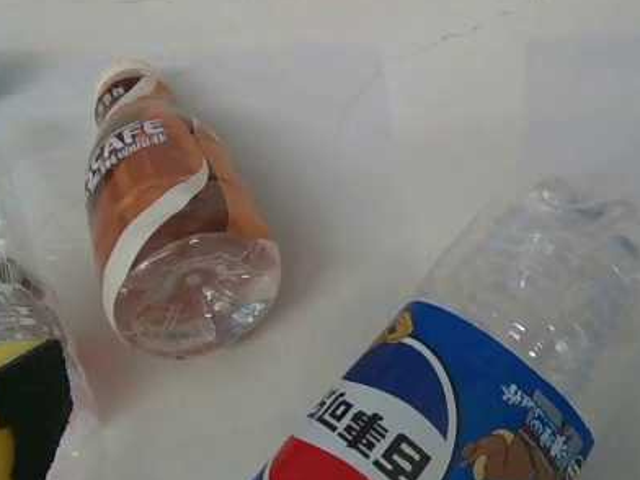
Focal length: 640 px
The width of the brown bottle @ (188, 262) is 2 inches.
